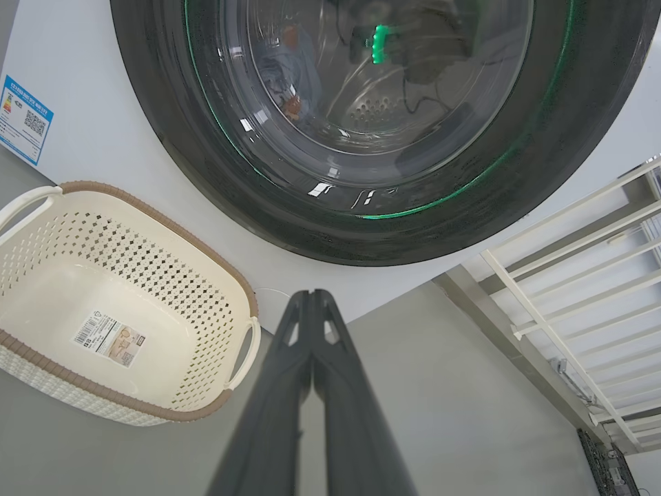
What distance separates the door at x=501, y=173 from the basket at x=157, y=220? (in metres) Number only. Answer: 0.413
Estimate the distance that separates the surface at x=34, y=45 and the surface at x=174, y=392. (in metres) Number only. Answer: 0.445
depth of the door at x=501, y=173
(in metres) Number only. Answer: 0.335
